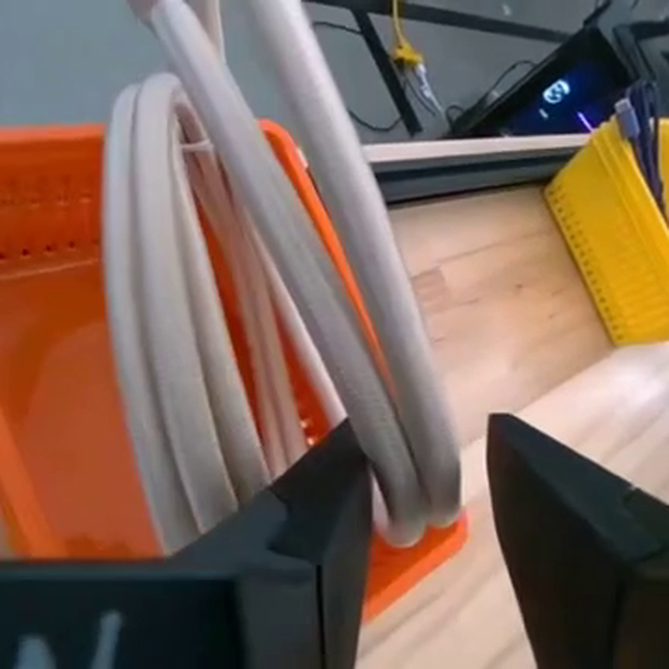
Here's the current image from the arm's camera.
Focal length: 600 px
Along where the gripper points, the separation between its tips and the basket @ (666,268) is 27.2 cm.
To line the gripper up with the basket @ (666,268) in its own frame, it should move 16.8 cm to the right and 3.1 cm down.
